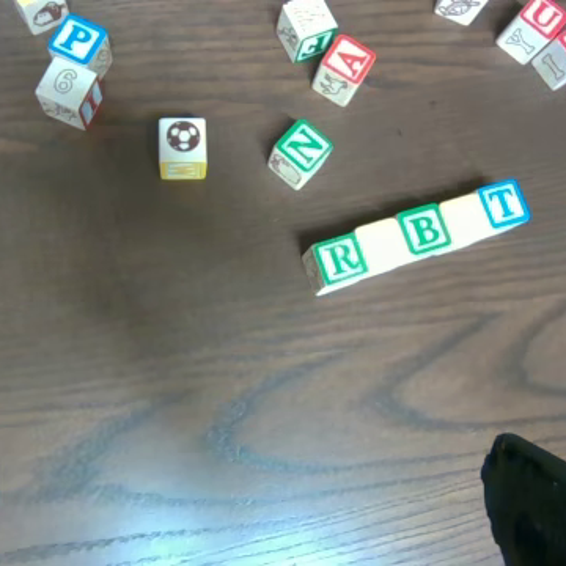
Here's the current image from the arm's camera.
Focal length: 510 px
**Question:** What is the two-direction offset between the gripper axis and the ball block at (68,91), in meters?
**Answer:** 0.106 m left; 0.039 m up.

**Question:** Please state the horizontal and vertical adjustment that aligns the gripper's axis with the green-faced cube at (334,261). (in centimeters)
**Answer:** 6.1 cm right; 5.6 cm down.

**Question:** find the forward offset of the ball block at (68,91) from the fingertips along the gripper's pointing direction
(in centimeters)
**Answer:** Approximately 27.3 cm.

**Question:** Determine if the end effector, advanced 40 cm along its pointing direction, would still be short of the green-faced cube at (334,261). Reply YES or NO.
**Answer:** NO.

